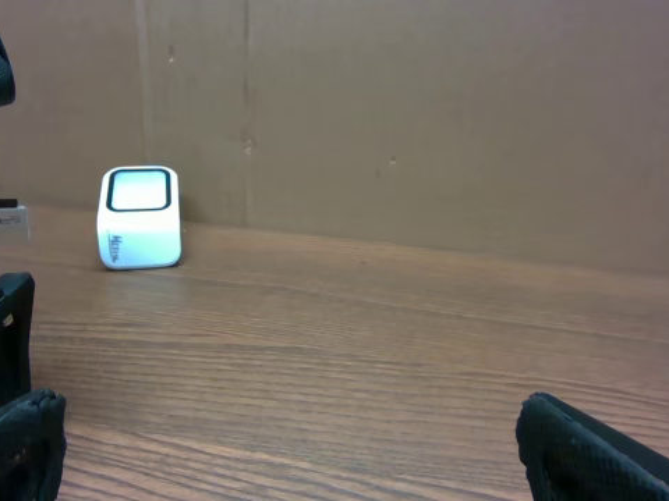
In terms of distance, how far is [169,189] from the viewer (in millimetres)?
535

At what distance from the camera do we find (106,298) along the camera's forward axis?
450mm

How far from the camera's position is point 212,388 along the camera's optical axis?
1.149 ft

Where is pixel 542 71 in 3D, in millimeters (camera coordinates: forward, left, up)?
(529, -236, 204)

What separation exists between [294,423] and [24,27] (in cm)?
61.5

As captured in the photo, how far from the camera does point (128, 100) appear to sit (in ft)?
1.93

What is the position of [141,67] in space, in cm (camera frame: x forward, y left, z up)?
(56.9, 25.2, 23.9)

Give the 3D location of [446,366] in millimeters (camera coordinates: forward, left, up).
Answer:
(403, -97, -102)

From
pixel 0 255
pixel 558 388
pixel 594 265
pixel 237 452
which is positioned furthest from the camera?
pixel 594 265

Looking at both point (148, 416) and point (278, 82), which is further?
point (278, 82)

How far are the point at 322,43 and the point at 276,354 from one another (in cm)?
36.9

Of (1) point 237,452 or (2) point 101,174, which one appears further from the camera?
(2) point 101,174

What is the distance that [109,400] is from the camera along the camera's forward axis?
1.074 feet

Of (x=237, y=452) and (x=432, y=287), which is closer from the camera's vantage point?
(x=237, y=452)

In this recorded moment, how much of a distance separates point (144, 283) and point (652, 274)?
636 mm

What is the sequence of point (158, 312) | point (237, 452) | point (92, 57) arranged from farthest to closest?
point (92, 57) → point (158, 312) → point (237, 452)

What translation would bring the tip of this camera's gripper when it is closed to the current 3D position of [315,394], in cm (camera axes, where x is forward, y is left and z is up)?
(26.1, 0.8, -7.9)

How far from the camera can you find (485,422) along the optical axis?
347 mm

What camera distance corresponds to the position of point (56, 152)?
632mm

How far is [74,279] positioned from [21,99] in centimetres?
31.8

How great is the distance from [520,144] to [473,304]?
0.21 m

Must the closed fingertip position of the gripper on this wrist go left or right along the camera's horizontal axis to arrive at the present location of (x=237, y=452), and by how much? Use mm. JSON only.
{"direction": "left", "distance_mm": 58}

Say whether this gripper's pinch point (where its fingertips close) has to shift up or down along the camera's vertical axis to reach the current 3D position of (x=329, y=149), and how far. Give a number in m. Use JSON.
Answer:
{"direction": "up", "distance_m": 0.166}

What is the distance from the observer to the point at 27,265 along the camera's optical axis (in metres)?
0.49

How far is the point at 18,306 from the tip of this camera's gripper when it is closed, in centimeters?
20.6

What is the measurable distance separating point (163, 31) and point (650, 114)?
0.58 metres

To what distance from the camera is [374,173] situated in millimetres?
598
